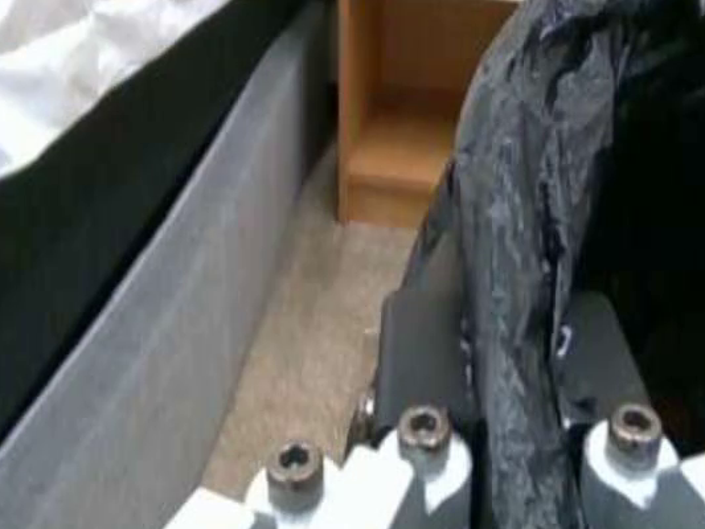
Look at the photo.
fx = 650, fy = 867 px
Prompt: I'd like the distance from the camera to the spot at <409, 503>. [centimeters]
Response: 8.3 centimeters

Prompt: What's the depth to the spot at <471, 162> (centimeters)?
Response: 11.4 centimeters

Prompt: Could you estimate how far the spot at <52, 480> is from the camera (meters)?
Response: 0.442 meters

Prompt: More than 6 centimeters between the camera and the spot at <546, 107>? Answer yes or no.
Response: yes

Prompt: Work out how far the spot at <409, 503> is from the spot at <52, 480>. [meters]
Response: 0.420 meters

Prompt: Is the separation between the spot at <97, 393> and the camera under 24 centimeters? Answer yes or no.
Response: no

